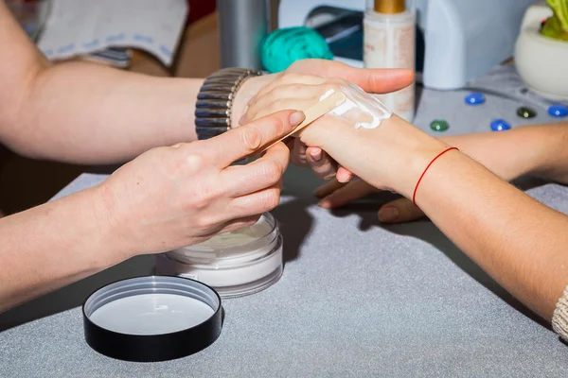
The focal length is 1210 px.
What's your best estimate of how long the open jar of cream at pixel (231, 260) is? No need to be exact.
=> ~9cm
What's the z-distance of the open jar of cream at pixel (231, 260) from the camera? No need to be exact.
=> ~83cm
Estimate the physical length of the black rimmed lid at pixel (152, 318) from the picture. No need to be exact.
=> ~9cm
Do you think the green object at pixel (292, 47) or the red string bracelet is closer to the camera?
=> The red string bracelet
